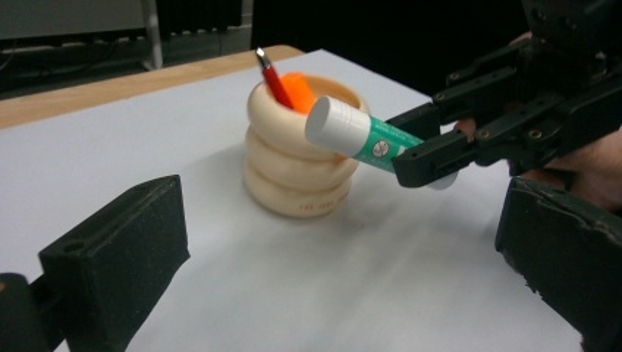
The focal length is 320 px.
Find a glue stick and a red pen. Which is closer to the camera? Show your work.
Glue stick: at (346, 131), depth ≈ 15.9 cm
Red pen: at (269, 72), depth ≈ 24.9 cm
Comparison: 15.9 < 24.9
Closer to the camera: glue stick
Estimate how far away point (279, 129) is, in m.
0.231
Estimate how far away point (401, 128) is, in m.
0.195
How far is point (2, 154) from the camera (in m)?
0.280
